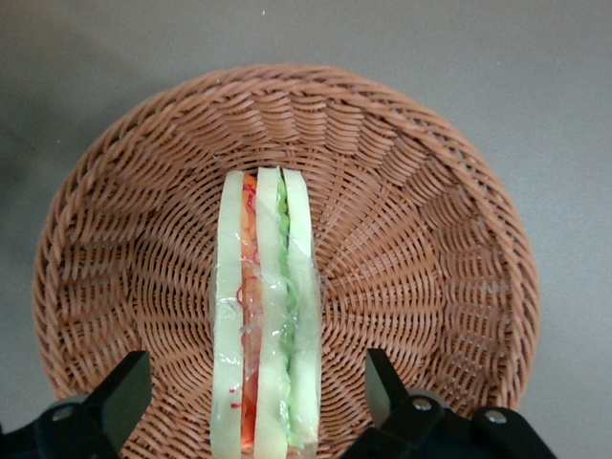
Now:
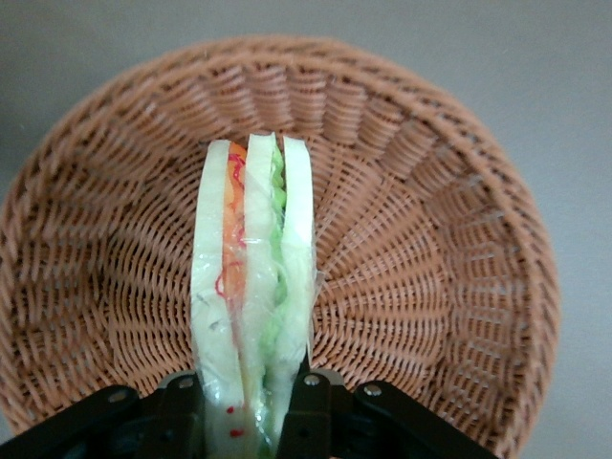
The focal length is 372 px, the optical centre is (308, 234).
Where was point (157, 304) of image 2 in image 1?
[179, 299]
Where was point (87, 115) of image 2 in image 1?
[117, 137]
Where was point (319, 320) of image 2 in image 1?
[323, 314]
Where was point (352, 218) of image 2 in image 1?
[352, 222]
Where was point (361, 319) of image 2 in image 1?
[361, 314]
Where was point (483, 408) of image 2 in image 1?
[471, 395]
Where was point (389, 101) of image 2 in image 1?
[383, 121]
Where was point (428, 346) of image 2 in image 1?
[424, 338]
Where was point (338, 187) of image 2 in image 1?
[340, 195]
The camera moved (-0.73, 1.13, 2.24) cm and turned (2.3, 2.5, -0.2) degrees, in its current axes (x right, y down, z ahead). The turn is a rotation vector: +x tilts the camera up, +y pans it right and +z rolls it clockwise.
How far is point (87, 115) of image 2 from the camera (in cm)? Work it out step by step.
Same point in image 1: (117, 137)
Lens distortion: small
Without the rotation = (117, 137) rotated by (-2.3, -2.5, 0.2) degrees = (98, 150)
Parallax in y = 150 - 115 = 35 px
Pixels from centre = 150 - 234 = -84 px
Depth = (focal length * move down - pixels from centre * move ahead) / parallax = (372 * 1.13 - (-84) * 2.24) / 35 = (420.36 - (-188.16)) / 35 = 608.52 / 35 = 17.4 cm
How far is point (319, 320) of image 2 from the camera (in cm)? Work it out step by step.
Same point in image 1: (323, 314)
Lens distortion: small
Without the rotation = (323, 314) rotated by (-2.3, -2.5, 0.2) degrees = (307, 330)
Parallax in x = 307 - 319 = -12 px
Pixels from centre = 307 - 308 = -1 px
Depth = (focal length * move right - pixels from centre * move ahead) / parallax = (372 * (-0.73) - (-1) * 2.24) / (-12) = (-271.56 - (-2.24)) / (-12) = -269.32 / (-12) = 22.4 cm
